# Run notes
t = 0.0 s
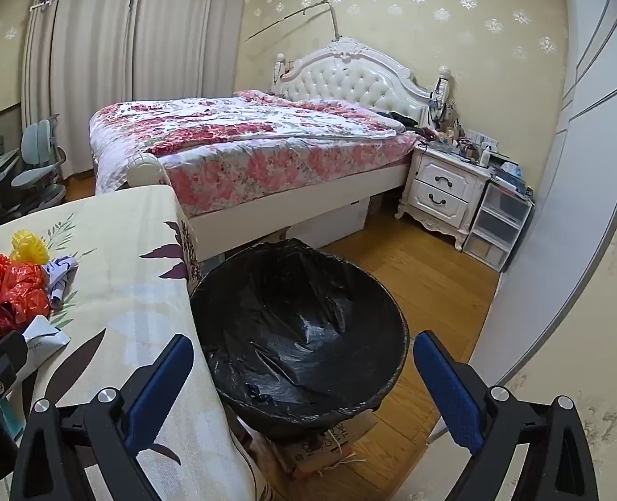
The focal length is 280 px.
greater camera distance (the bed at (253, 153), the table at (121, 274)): The bed.
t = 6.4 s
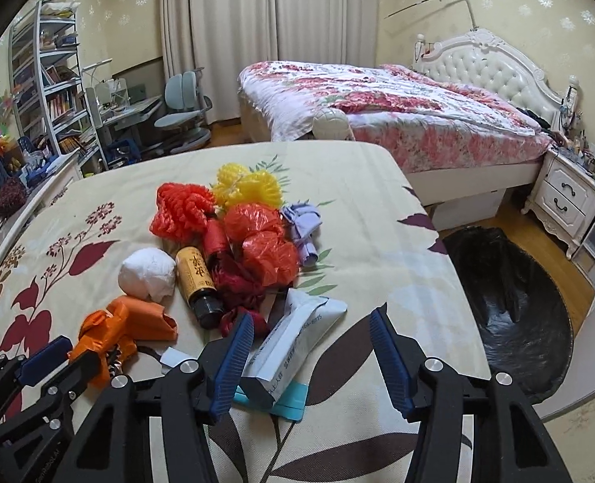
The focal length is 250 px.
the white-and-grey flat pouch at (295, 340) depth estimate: 0.12 meters.
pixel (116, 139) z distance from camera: 1.68 meters.
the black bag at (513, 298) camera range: 0.30 meters.
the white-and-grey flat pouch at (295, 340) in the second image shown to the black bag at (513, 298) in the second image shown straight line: 0.40 meters.
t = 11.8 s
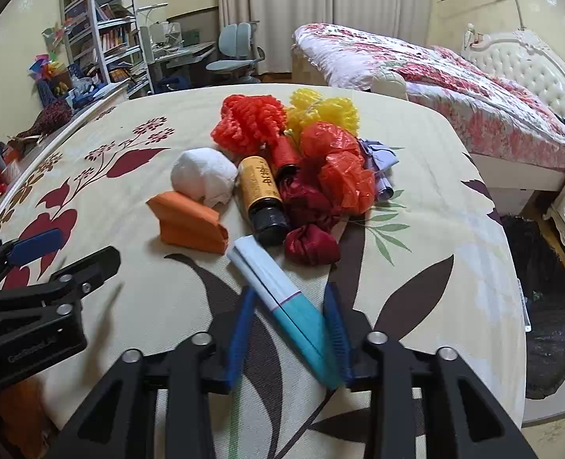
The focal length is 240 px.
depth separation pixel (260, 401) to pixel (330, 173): 0.05 meters.
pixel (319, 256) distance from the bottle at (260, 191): 0.05 meters.
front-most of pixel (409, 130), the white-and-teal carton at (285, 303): The white-and-teal carton at (285, 303).
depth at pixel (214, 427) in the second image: 0.11 meters.
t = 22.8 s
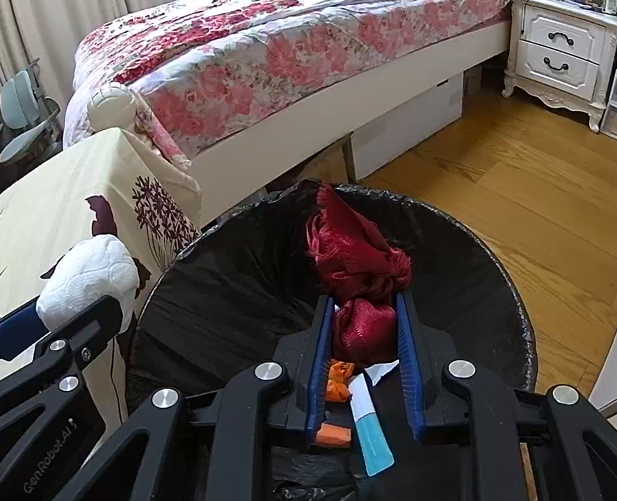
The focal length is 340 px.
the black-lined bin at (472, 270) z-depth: 0.22 meters.
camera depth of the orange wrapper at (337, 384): 0.26 meters.
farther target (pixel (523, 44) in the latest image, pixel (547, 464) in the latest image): Pixel (523, 44) in the latest image.
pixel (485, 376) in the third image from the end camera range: 0.13 meters.
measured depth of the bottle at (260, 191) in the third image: 0.15 meters.
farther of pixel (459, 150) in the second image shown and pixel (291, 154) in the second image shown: Pixel (459, 150) in the second image shown.
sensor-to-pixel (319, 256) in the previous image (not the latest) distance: 0.13 meters.
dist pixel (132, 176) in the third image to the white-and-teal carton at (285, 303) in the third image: 0.20 meters.
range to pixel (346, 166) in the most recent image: 1.06 meters.
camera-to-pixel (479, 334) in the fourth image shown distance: 0.20 meters.
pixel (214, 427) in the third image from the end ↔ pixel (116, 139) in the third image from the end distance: 2.43 meters.
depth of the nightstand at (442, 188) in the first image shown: 1.57 meters.
